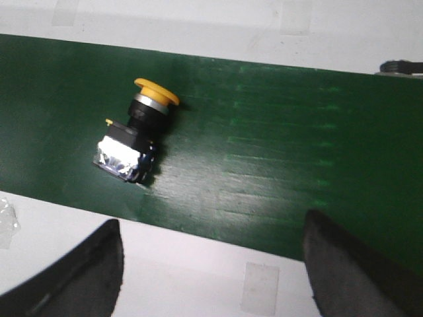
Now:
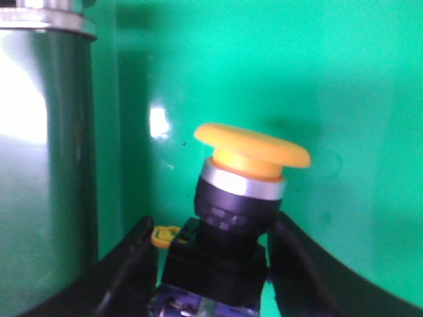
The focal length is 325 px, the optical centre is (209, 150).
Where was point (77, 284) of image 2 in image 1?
on the gripper
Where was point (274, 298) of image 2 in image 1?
on the gripper
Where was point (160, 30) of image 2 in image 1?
out of view
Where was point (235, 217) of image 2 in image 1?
moved
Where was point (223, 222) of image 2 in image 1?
moved
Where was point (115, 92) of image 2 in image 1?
out of view
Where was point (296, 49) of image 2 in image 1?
out of view
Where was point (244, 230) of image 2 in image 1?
on the gripper
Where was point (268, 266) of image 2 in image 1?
on the gripper
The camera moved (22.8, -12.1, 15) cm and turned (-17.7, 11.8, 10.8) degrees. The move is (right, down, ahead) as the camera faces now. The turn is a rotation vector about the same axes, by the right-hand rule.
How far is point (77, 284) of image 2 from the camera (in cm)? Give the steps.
Match in image 1: it moves with the camera, so can't triangulate
Depth ≈ 7.7 cm
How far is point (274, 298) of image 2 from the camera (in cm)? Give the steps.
Match in image 1: it moves with the camera, so can't triangulate
Depth ≈ 6.6 cm
